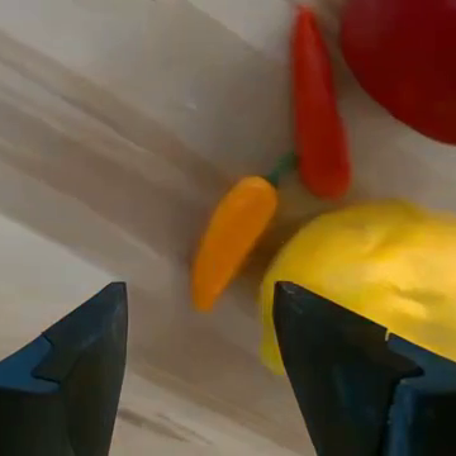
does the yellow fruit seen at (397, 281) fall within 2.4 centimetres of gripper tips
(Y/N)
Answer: N
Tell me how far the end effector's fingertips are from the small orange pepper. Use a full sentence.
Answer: The separation between the fingertips and the small orange pepper measures 2.9 centimetres.
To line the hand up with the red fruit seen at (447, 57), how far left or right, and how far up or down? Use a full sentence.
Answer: The lateral and vertical move bringing the gripper in line with the red fruit seen at (447, 57) is 4.5 centimetres right and 5.9 centimetres up.
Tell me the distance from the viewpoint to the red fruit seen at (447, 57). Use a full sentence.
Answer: Looking through the camera, the red fruit seen at (447, 57) is about 8.1 centimetres away.
